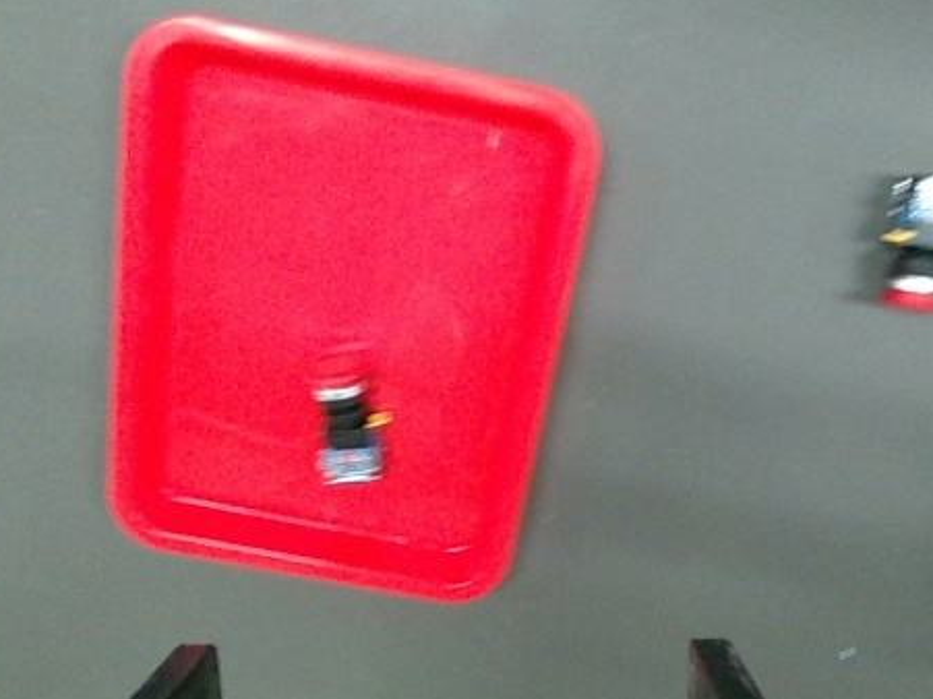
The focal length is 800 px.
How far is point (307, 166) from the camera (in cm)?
48.0
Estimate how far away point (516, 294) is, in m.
0.503
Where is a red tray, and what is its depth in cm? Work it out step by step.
Pixel: (329, 197)
Opposite edges: (274, 569), (375, 53)
Span in pixels = sqrt((375 - 274)^2 + (569 - 53)^2) = 526 px
Real span: about 33.7 cm
Distance = focal length * real span / span in pixels = 800 * 33.7 / 526 = 51.3 cm
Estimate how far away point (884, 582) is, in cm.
56.7
